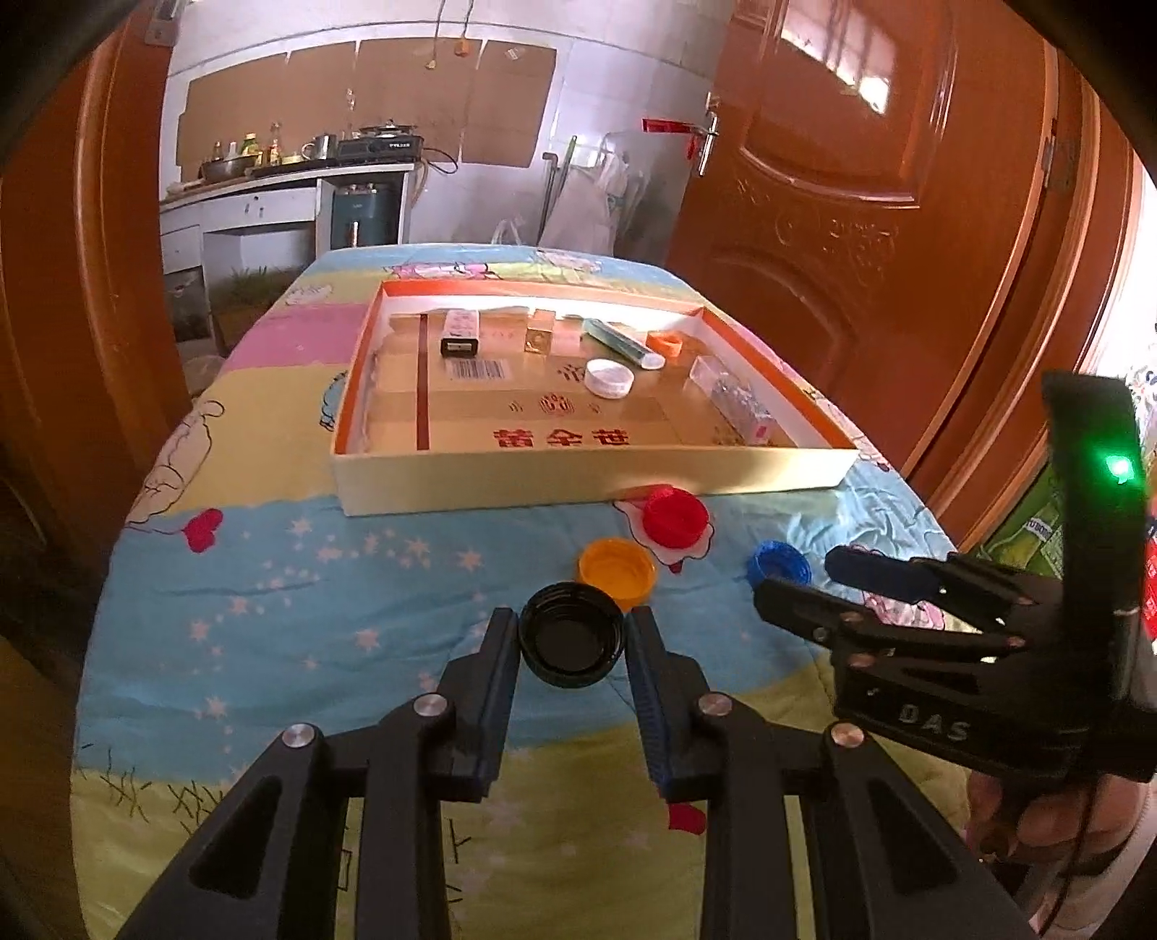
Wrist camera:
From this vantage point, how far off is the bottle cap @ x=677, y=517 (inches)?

~8 inches

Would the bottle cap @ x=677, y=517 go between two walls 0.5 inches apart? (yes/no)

No

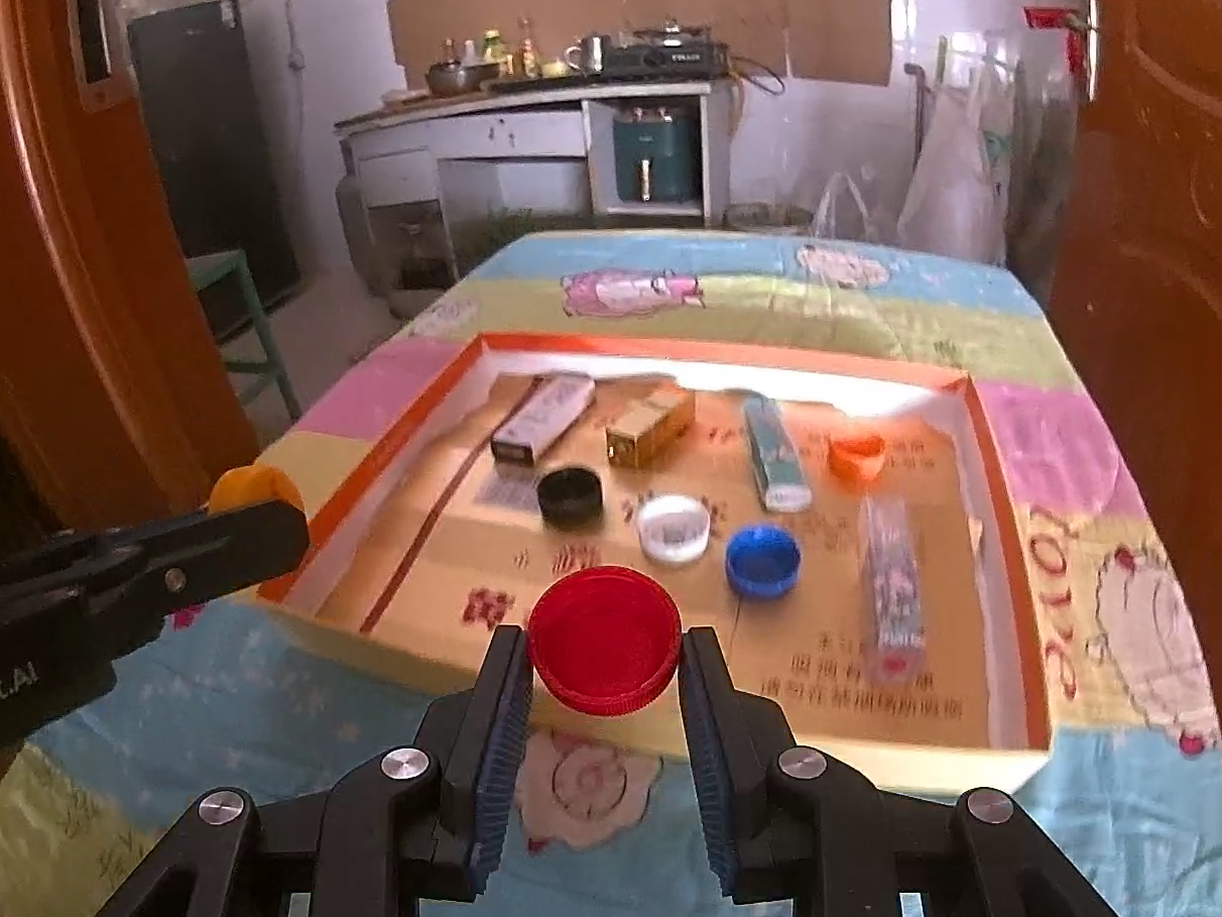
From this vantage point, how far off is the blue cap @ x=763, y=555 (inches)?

~10 inches

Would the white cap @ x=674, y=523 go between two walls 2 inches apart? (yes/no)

Yes

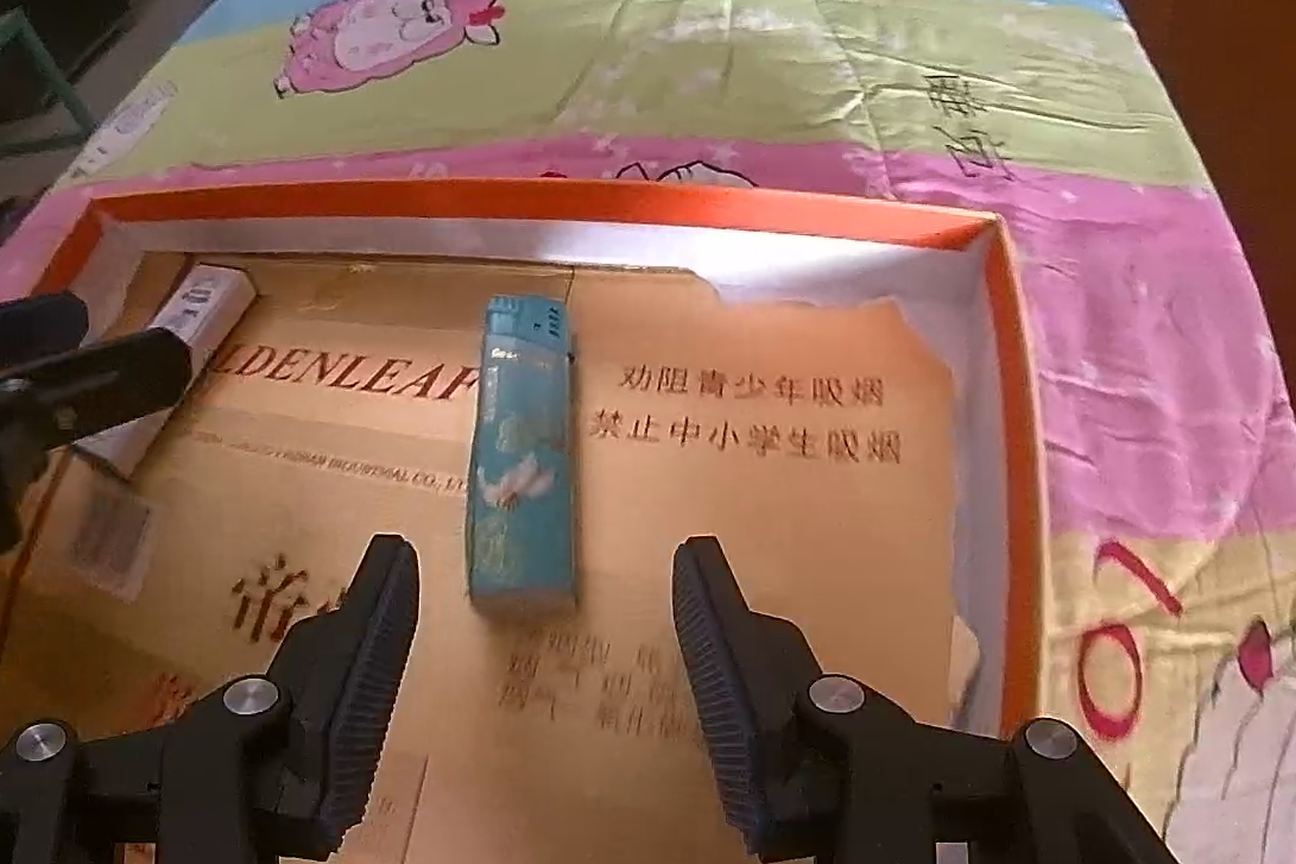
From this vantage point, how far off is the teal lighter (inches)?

~6 inches

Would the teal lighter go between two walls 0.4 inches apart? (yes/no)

No

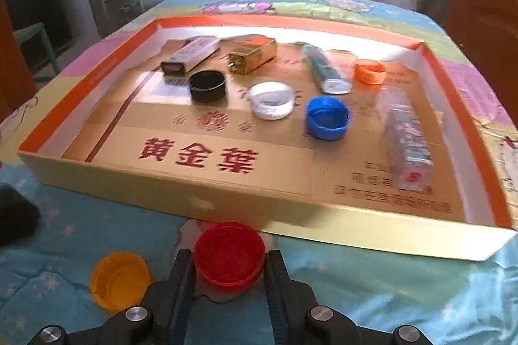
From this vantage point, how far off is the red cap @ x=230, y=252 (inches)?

~5 inches

